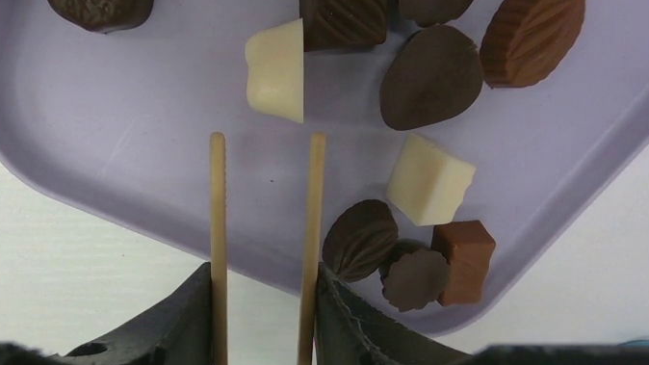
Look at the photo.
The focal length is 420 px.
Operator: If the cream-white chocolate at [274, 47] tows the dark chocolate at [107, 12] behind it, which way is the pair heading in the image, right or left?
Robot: right
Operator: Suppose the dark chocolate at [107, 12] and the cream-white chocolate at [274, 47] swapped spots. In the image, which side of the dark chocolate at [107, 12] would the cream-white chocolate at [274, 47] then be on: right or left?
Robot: left
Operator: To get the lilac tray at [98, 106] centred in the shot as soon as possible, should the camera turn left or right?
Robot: left
